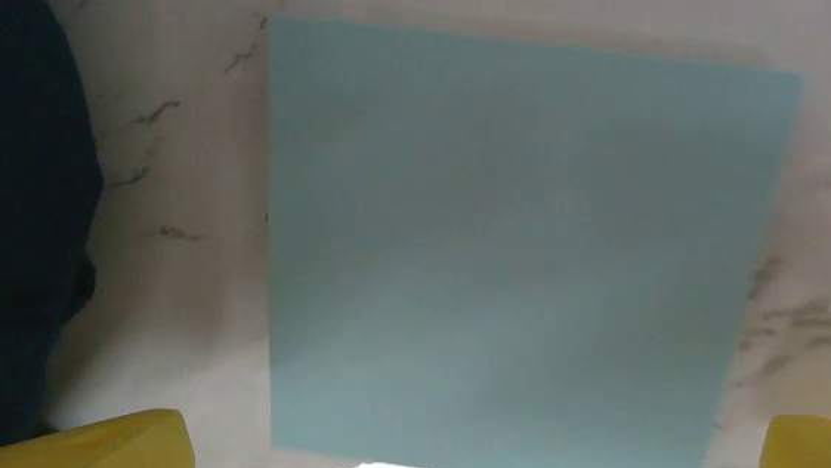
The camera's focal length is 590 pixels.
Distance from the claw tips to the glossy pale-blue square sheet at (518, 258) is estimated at 3 centimeters.
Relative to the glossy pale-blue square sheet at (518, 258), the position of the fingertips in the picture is lower.
